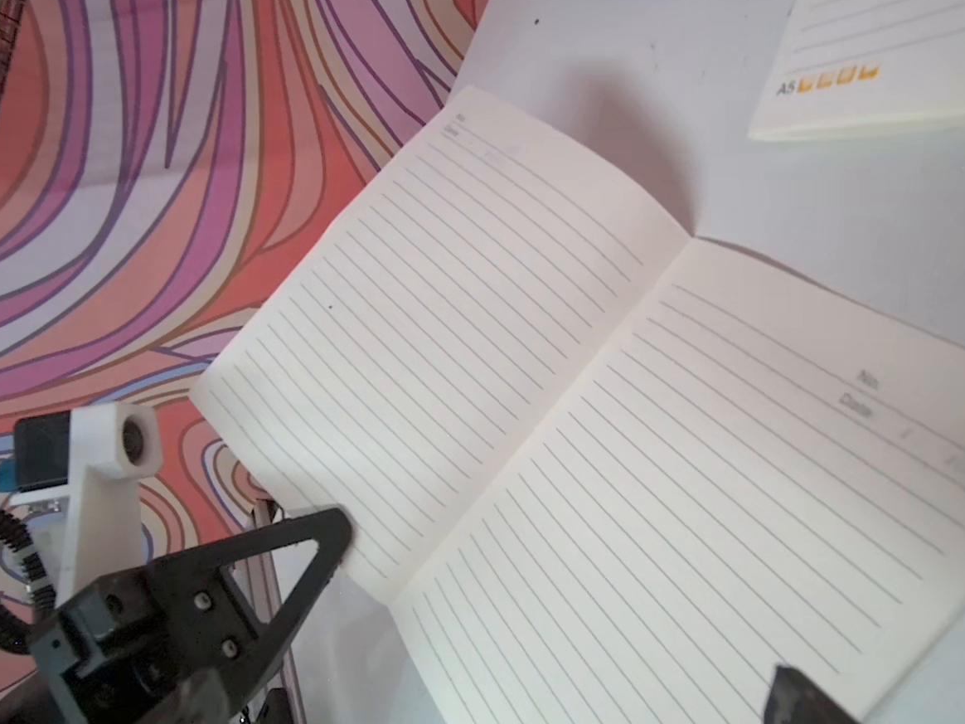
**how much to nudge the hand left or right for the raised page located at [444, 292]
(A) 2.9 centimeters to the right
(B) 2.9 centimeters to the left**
(B) 2.9 centimeters to the left

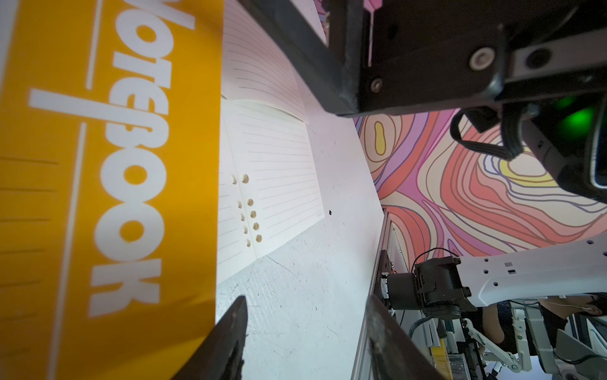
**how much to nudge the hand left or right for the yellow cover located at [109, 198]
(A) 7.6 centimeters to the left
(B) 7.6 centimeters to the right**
(A) 7.6 centimeters to the left

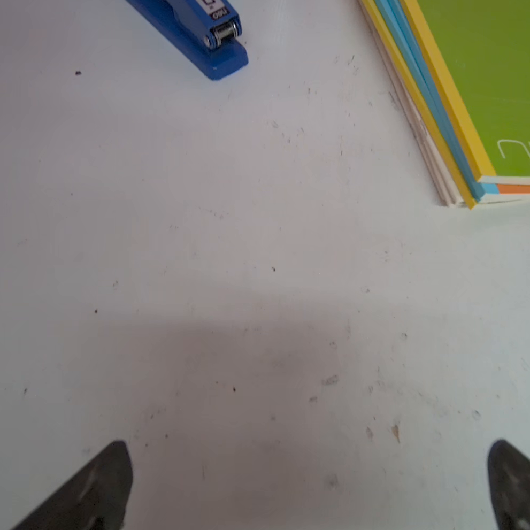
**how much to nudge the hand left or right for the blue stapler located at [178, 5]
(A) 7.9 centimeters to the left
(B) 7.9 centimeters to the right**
(A) 7.9 centimeters to the left

